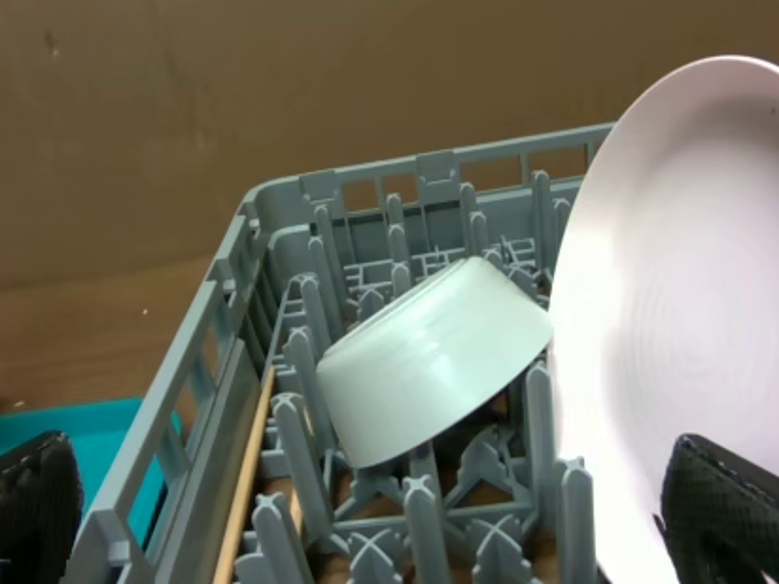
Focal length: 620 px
(1) Width of the small white bowl near (439, 350) please. [centimetres] No need to be exact.
Solution: about 5 cm
(2) From end to end, how long is the small white bowl near (439, 350) in centimetres? No need to be exact.
Solution: about 10 cm
